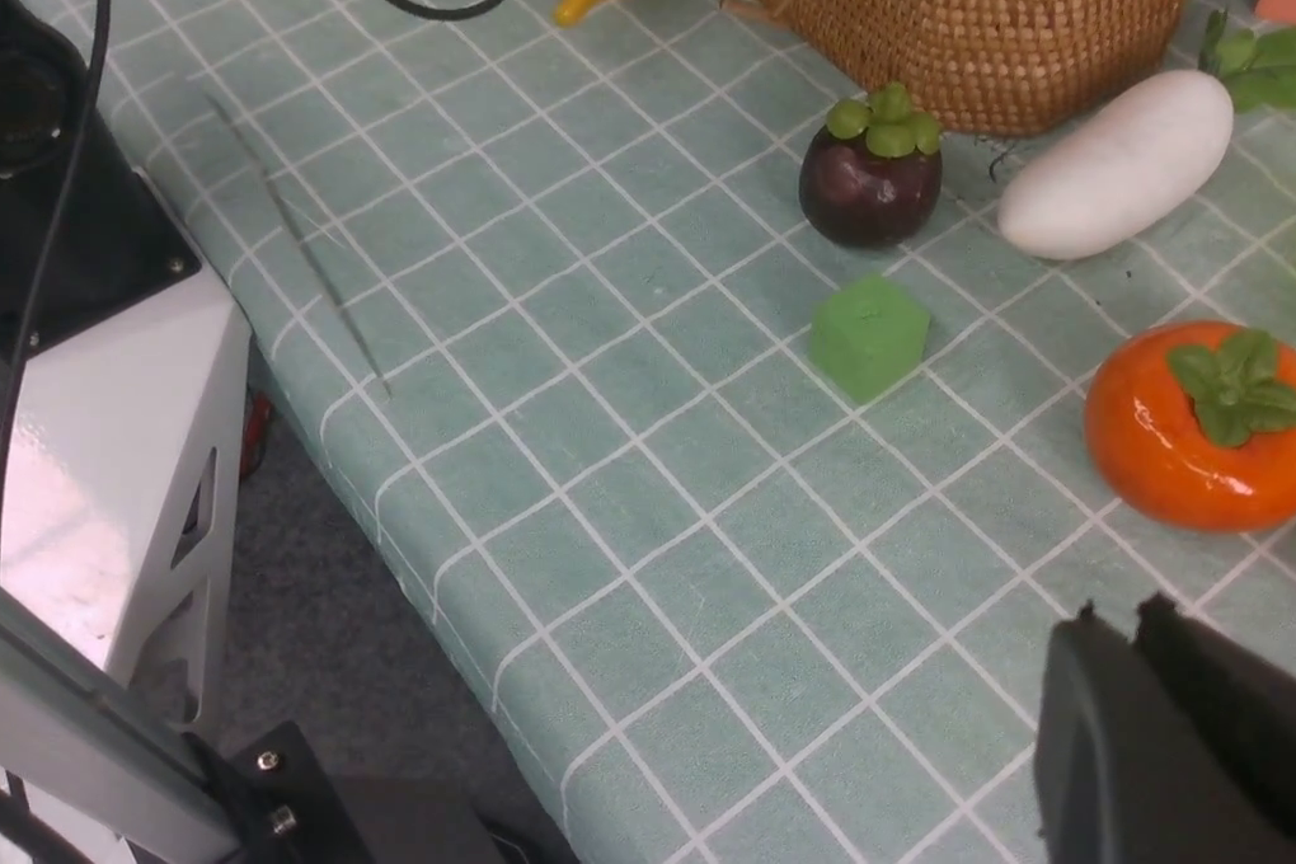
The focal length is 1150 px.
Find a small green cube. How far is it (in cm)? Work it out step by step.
Location: (867, 341)
Edge pixels: (828, 378), (907, 294)
Size in the image = √((907 − 828)² + (378 − 294)²) = 115 px
True size ≈ 4.8 cm
Distance = focal length × true size / size in the image = 1150 × 4.8 / 115 = 48.0 cm
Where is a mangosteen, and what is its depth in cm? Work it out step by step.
Location: (872, 163)
Edge pixels: (870, 94), (870, 248)
Size in the image = 248 − 94 = 154 px
True size ≈ 6.7 cm
Distance = focal length × true size / size in the image = 1150 × 6.7 / 154 = 50.0 cm
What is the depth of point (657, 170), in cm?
57.2
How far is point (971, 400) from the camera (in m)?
0.490
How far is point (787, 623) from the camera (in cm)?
43.9
